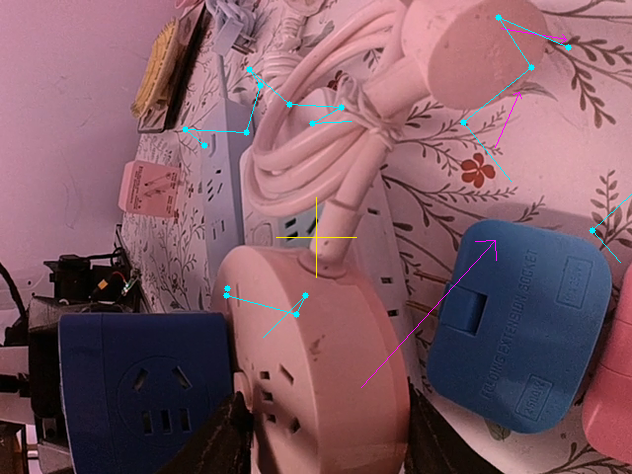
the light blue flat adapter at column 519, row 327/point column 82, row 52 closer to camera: The light blue flat adapter at column 519, row 327
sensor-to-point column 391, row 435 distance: 7 cm
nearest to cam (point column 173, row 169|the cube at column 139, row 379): The cube at column 139, row 379
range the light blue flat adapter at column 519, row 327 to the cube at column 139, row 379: 12 cm
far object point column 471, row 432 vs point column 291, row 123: Point column 291, row 123
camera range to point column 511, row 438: 9 cm
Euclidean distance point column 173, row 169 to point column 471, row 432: 37 cm
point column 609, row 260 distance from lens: 8 cm
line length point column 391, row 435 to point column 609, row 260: 9 cm
